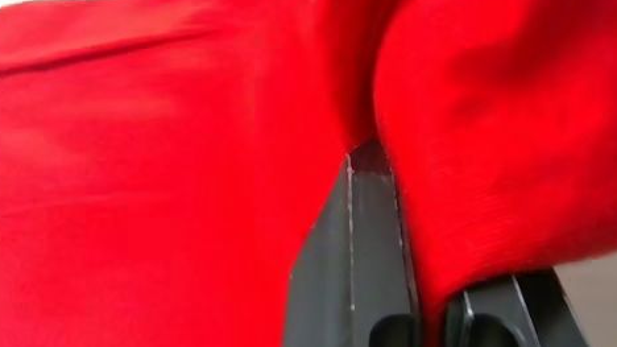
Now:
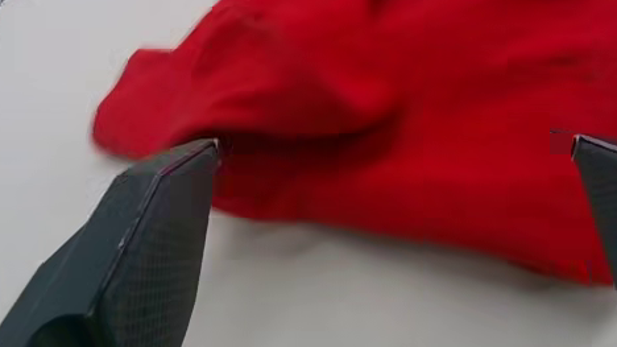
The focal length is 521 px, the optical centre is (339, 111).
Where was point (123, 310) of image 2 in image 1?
on the gripper
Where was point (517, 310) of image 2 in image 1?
out of view
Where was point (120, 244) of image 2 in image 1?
on the gripper
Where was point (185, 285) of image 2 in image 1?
on the gripper
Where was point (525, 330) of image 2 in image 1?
out of view
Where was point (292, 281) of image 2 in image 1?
out of view
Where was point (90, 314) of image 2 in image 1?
on the gripper
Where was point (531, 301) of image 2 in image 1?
out of view
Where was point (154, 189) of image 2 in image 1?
on the gripper
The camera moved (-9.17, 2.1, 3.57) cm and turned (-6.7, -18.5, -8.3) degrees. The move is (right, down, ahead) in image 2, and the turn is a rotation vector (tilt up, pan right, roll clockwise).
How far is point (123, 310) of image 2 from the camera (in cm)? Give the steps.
In image 1: it moves with the camera, so can't triangulate
Depth by eye ≈ 6.1 cm
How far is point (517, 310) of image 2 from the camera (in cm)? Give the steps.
In image 1: out of view, so can't triangulate
Depth by eye ≈ 13.5 cm
